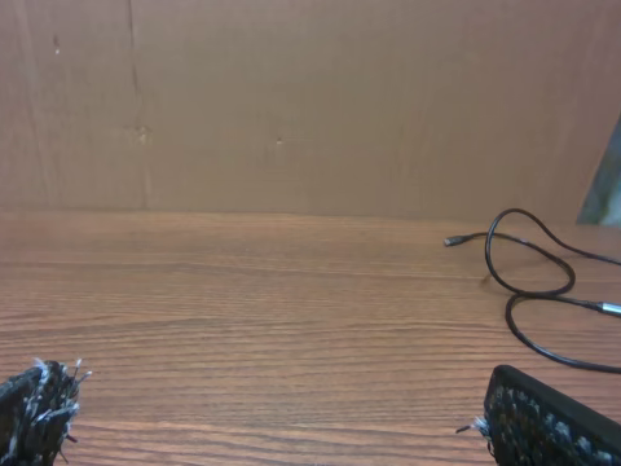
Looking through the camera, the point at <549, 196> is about 66.4 centimeters away.
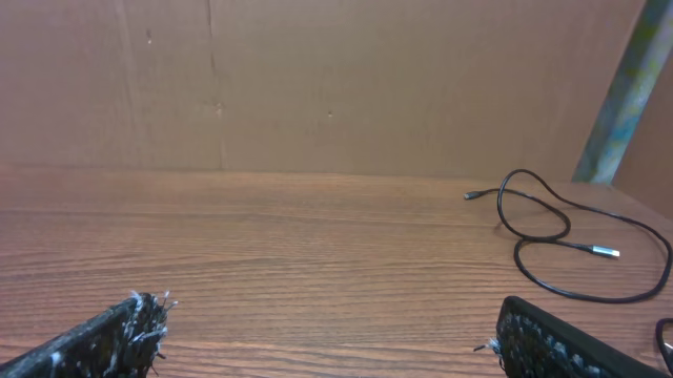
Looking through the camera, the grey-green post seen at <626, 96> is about 59.8 centimeters away.
